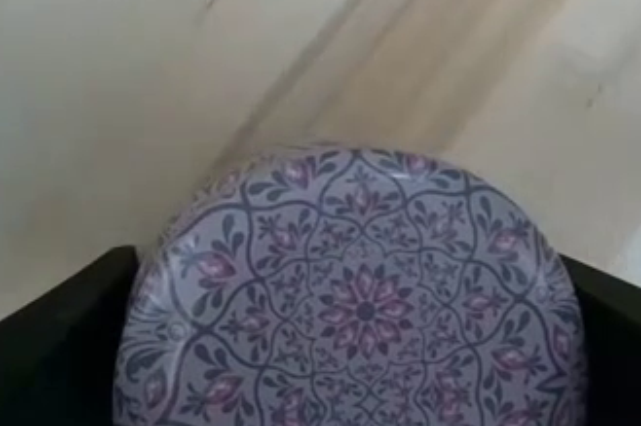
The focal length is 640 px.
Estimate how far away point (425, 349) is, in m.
0.07
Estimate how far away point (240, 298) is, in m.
0.07
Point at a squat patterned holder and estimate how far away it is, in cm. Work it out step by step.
Pixel: (347, 337)
Endpoints: (121, 336), (583, 336)
Size in pixels = 583 − 121 = 462 px
Real size ≈ 5.6 cm
Depth = focal length × real size / size in pixels = 640 × 5.6 / 462 = 7.8 cm
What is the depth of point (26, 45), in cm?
10.5
